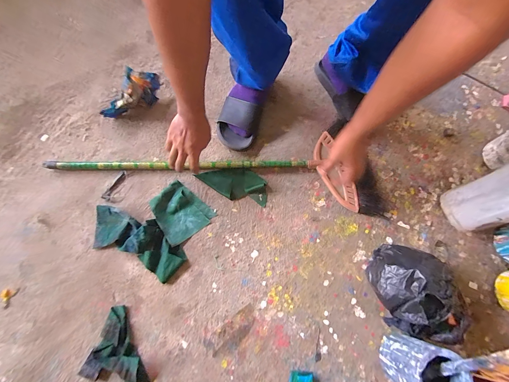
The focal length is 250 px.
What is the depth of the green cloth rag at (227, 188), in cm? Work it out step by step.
Edge pixels: (195, 175), (266, 190)
Real span: about 19.2 cm
Span in the image = sqrt((266 - 195)^2 + (190 - 175)^2) = 73 px
Depth = focal length * real span / span in the image = 250 * 19.2 / 73 = 65.8 cm
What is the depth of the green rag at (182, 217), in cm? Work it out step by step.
Edge pixels: (163, 188), (196, 233)
Real span: about 14.2 cm
Span in the image = sqrt((196 - 163)^2 + (233 - 188)^2) = 56 px
Depth = focal length * real span / span in the image = 250 * 14.2 / 56 = 63.4 cm
